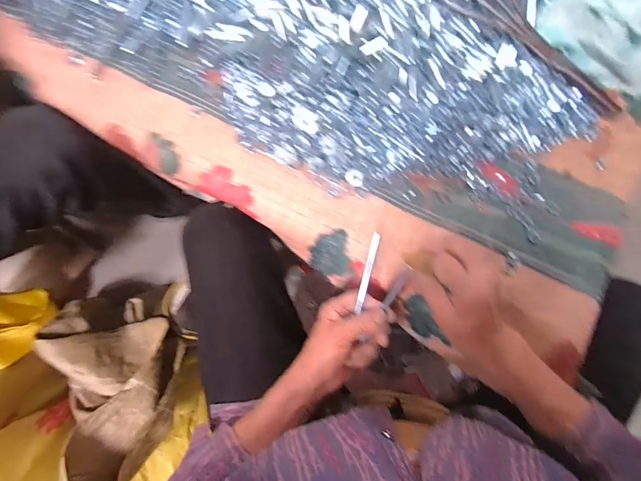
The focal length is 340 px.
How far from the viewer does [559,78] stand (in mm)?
454

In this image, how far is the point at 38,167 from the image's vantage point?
42.2cm

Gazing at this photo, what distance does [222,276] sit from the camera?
45.0 centimetres

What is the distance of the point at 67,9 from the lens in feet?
1.450

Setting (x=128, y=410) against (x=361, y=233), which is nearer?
(x=361, y=233)

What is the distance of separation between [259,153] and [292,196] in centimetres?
6.9

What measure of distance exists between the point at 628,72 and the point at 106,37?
0.700 meters

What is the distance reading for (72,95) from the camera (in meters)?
0.429

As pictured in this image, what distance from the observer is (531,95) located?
0.441m

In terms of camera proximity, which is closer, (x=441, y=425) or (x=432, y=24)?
(x=441, y=425)

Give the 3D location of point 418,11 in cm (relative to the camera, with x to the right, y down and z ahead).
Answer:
(12.5, -29.4, 44.1)

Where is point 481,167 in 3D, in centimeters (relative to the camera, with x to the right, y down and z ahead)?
(21.1, -9.5, 45.1)

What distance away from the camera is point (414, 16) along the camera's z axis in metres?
0.436

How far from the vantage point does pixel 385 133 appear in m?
0.427

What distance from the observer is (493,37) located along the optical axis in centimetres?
45.3

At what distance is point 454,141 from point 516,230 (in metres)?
0.139

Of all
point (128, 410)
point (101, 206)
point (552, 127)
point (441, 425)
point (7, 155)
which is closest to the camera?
point (441, 425)

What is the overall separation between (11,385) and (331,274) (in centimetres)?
61.3

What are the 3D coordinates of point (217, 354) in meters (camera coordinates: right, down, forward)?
(-0.132, 0.147, 0.441)

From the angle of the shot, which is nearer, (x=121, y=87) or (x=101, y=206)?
(x=121, y=87)

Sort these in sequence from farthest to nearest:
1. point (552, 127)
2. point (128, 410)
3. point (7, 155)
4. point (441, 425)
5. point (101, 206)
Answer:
point (128, 410)
point (101, 206)
point (552, 127)
point (7, 155)
point (441, 425)

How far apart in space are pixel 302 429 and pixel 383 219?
0.820ft

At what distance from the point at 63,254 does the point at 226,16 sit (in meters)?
0.718
